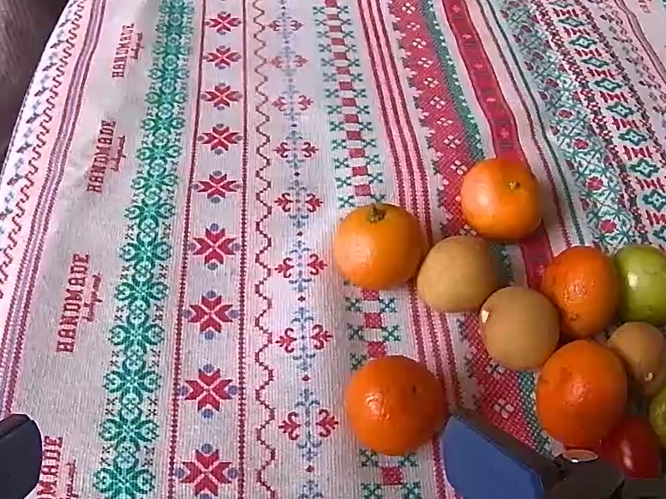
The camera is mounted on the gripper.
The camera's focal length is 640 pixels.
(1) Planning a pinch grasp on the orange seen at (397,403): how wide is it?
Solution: 3.0 cm
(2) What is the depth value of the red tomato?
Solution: 17.3 cm
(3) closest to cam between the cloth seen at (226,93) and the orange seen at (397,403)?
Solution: the orange
